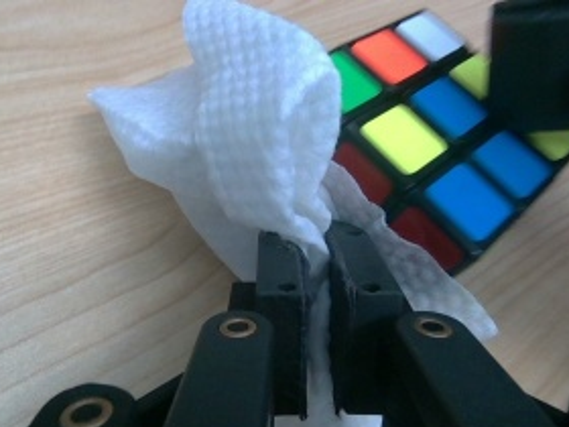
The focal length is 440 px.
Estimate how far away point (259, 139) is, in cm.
7.1
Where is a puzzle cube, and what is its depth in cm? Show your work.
Pixel: (435, 153)
Edges: (335, 51), (521, 215)
Size in the image = sqrt((521 - 335)^2 + (215 - 51)^2) = 248 px
Real size ≈ 5.4 cm
Depth = focal length * real size / size in the image = 440 * 5.4 / 248 = 9.6 cm
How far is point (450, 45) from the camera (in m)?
0.11
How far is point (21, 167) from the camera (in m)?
0.13
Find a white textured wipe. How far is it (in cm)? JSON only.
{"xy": [261, 131], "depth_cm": 7.0}
